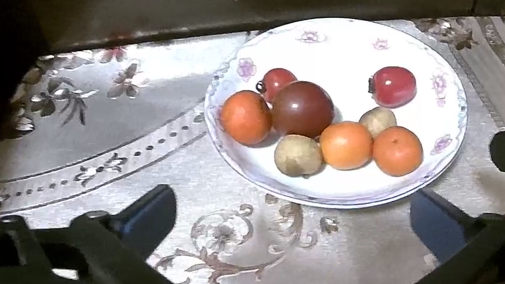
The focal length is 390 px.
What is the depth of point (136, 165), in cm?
26.2
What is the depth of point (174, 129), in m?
0.288
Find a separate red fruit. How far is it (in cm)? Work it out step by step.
Position in the image: (395, 86)
Opposite edges: (369, 87), (416, 87)
Size in pixels = 416 − 369 = 47 px
True size ≈ 3.5 cm
Depth = focal length × true size / size in pixels = 390 × 3.5 / 47 = 29.0 cm
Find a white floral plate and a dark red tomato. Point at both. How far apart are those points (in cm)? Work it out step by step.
White floral plate: at (421, 56), depth ≈ 29.5 cm
Dark red tomato: at (303, 109), depth ≈ 24.5 cm
Gap across the image ≈ 10.3 cm
Depth gap = 29.5 − 24.5 = 5.0 cm
Total distance = √(gap across the image² + depth gap²) = √(10.3² + 5.0²) = 11.4 cm
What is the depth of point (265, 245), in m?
0.220
